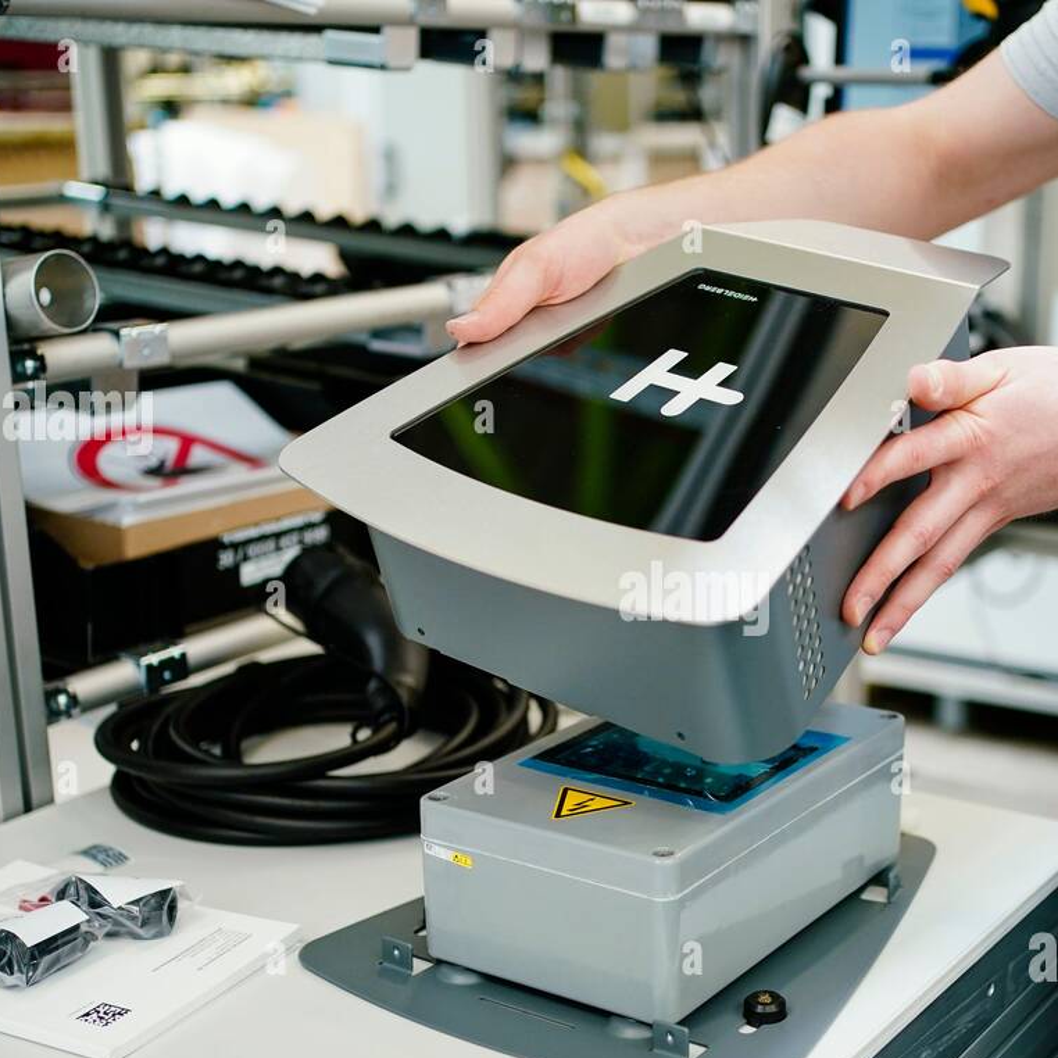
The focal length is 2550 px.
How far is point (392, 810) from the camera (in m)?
1.496
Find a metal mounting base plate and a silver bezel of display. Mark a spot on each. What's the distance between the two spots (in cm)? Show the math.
Metal mounting base plate: at (629, 1040), depth ≈ 125.5 cm
Silver bezel of display: at (606, 546), depth ≈ 117.2 cm
Offset across the image ≈ 24.0 cm
Depth offset = 125.5 − 117.2 = 8.3 cm
Total distance = √(offset across the image² + depth offset²) = √(24.0² + 8.3²) = 25.4 cm
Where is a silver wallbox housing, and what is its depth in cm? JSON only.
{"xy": [639, 578], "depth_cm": 114.5}
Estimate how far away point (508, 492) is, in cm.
121.6
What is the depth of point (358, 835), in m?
1.499
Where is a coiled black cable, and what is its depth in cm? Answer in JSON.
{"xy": [310, 787], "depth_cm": 148.7}
